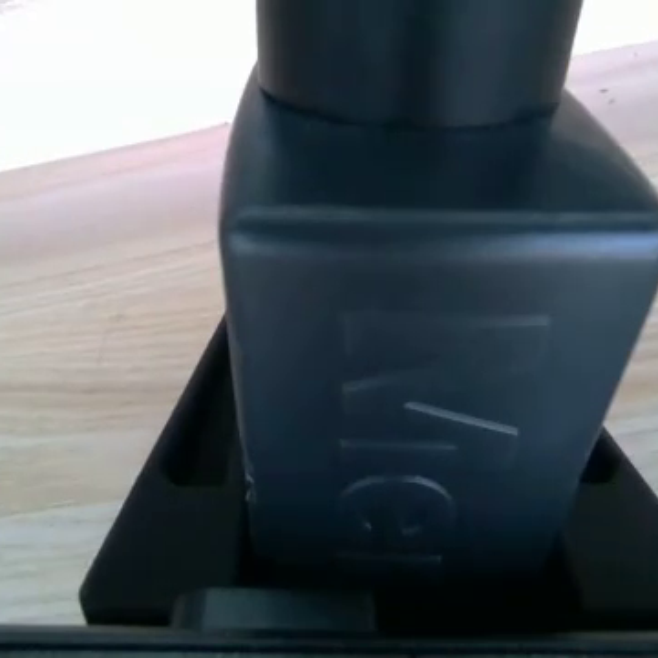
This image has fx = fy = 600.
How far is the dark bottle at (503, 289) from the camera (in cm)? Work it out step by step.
Physical size ≈ 3.7 cm
Edge pixels: (225, 289), (655, 289)
Apparent size = 655 - 225 = 430 px
Distance from the camera = focal length * physical size / apparent size = 600 * 3.7 / 430 = 5.2 cm
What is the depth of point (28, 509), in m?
0.160
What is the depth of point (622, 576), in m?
0.069
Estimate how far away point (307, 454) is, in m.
0.063
